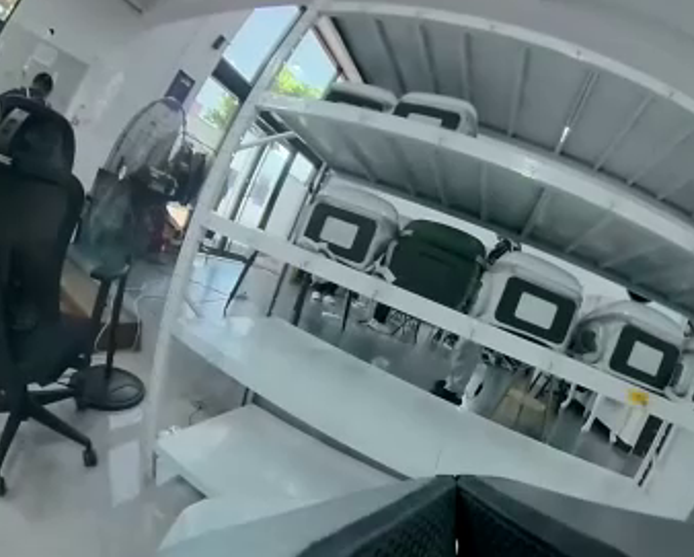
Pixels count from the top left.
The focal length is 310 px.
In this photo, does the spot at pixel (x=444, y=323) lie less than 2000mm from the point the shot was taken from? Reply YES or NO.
YES

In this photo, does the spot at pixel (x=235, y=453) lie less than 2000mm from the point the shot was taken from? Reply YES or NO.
YES

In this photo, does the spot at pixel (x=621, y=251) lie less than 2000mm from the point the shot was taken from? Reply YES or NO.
YES

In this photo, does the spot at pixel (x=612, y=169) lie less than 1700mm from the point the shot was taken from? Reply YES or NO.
YES

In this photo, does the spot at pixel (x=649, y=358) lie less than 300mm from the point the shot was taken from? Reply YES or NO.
NO

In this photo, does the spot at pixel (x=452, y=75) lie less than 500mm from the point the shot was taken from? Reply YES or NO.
NO

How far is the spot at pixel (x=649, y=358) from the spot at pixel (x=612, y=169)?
About 865mm

